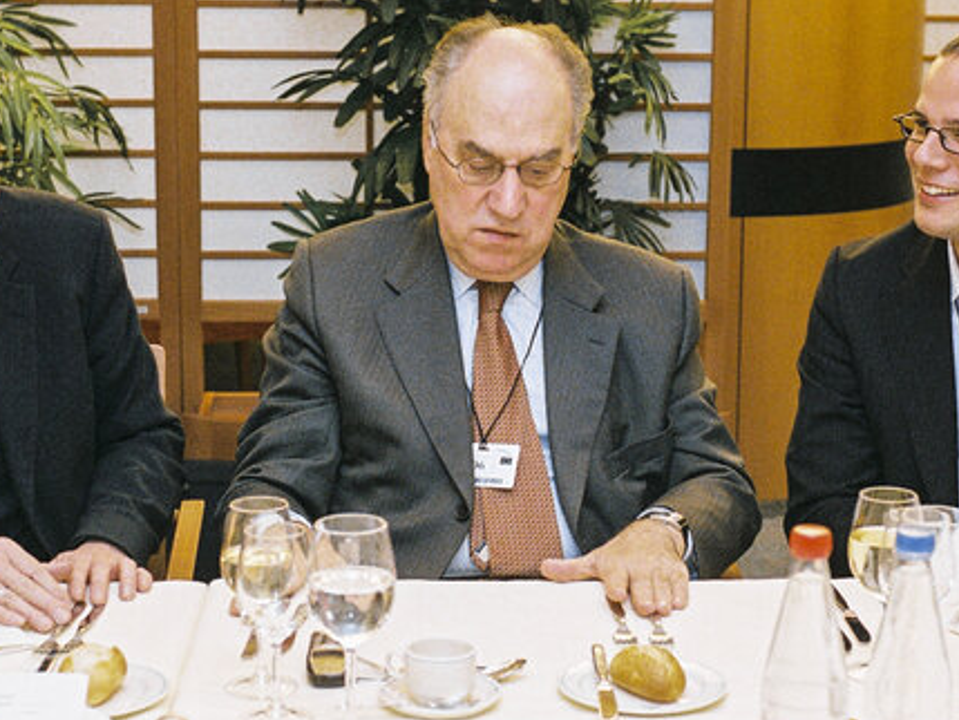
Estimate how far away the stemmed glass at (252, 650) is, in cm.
168.0
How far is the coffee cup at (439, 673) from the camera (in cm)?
171.3
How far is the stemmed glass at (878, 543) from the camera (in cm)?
177.1
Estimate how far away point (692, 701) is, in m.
1.738
